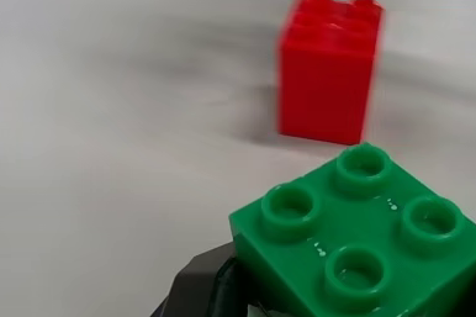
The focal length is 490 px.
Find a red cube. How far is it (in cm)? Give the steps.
Pixel: (329, 36)
Edges: (312, 138), (335, 1)
Span in pixels = sqrt((335 - 312)**2 + (138 - 1)**2) = 139 px
True span ~ 4.6 cm
Distance from the camera = focal length * true span / span in pixels = 490 * 4.6 / 139 = 16.2 cm
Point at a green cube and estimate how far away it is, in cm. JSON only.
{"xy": [363, 262], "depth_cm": 7.8}
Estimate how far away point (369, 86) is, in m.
0.154
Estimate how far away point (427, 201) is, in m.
0.084
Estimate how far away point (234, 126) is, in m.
0.172
